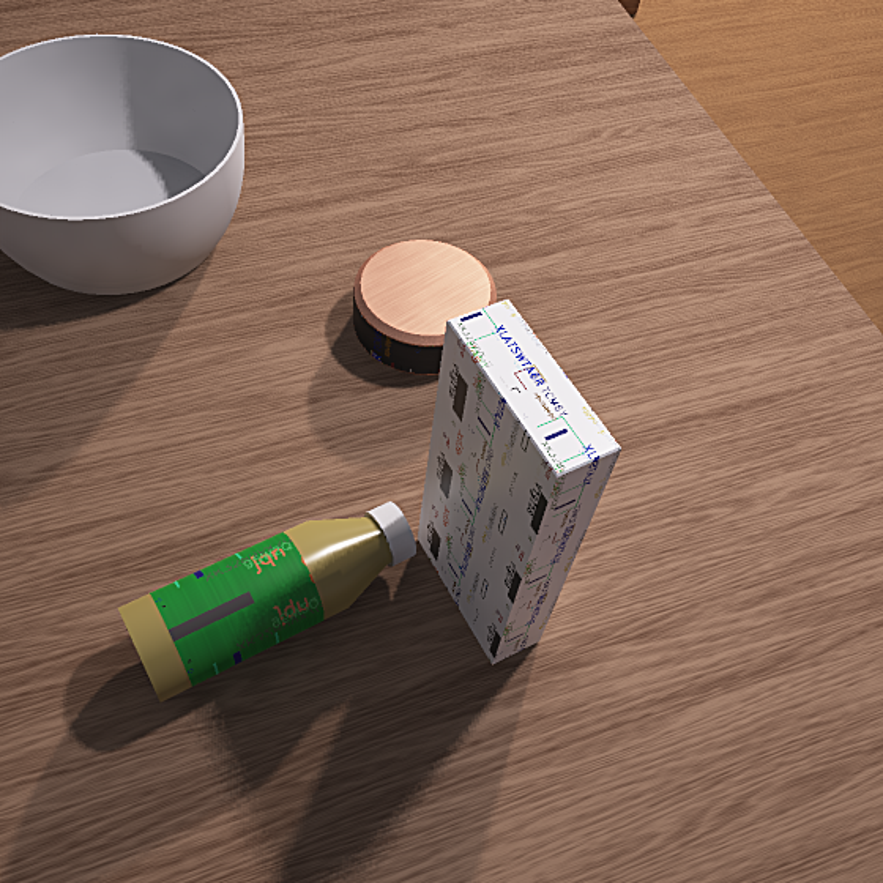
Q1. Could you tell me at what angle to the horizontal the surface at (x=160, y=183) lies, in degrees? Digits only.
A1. 0

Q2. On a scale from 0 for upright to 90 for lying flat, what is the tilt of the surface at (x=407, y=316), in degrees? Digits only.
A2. 90

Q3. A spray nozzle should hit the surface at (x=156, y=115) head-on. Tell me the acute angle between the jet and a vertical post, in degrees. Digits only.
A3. 72

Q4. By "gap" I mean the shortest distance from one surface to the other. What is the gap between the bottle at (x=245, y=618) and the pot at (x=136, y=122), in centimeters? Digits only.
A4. 19

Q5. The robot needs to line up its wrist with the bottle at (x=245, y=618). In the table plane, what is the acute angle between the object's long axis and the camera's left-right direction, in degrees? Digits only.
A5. 31

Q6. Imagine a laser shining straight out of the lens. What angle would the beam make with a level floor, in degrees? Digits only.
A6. 55

